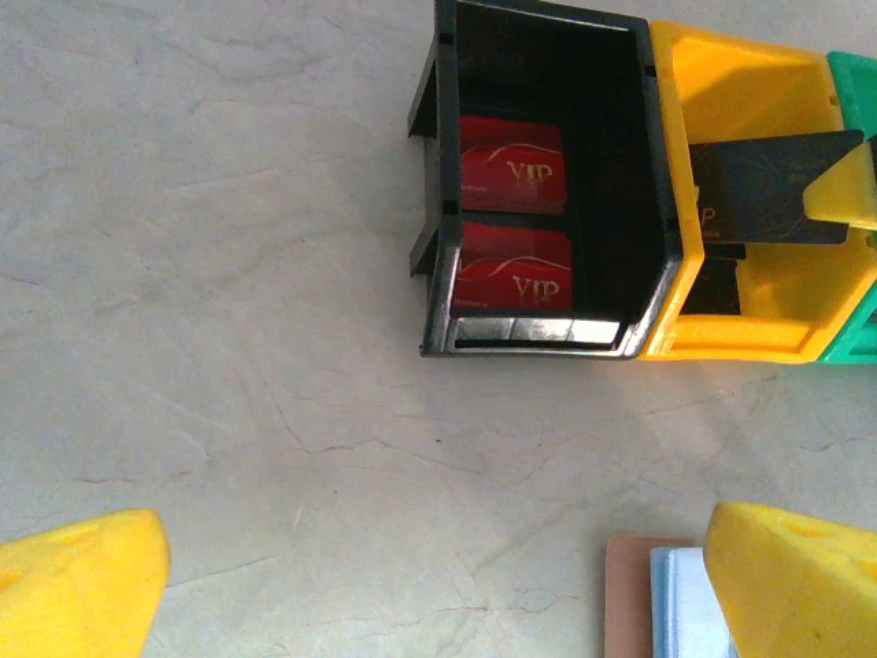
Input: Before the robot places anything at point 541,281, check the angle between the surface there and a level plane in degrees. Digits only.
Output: 1
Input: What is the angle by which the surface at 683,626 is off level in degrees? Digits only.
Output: 18
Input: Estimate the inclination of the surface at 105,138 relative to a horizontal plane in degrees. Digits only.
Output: 0
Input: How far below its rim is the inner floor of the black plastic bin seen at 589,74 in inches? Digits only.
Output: 3.0
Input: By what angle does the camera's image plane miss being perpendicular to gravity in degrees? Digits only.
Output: 20
